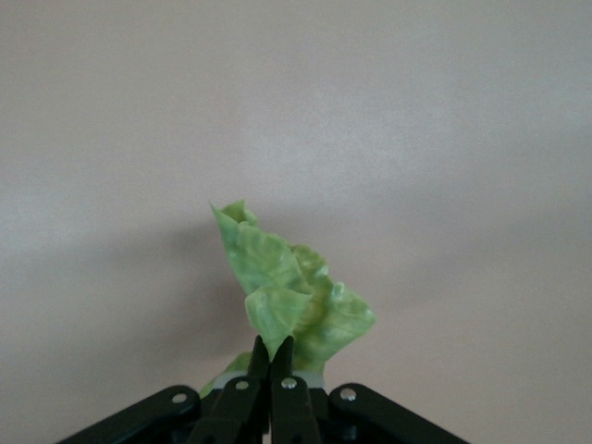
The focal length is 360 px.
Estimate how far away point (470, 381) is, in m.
0.341
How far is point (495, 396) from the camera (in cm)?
34.4
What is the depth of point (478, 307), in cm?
33.8
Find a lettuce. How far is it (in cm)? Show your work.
Location: (294, 300)
Edges: (219, 228), (337, 351)
Size in the image = sqrt((337 - 219)^2 + (351 - 228)^2) = 170 px
Physical size: about 7.3 cm
Distance from the camera = focal length * physical size / size in the image = 360 * 7.3 / 170 = 15.5 cm
